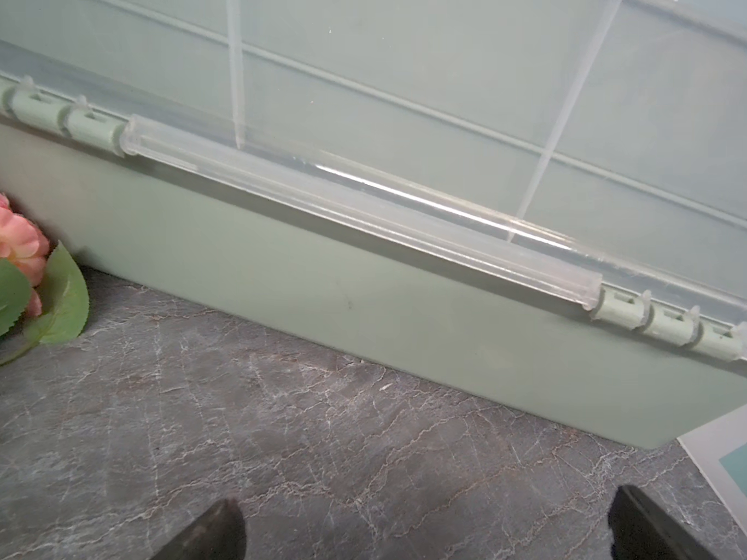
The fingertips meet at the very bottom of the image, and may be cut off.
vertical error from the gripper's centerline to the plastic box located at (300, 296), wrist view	up 1.1 cm
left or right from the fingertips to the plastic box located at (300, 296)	left
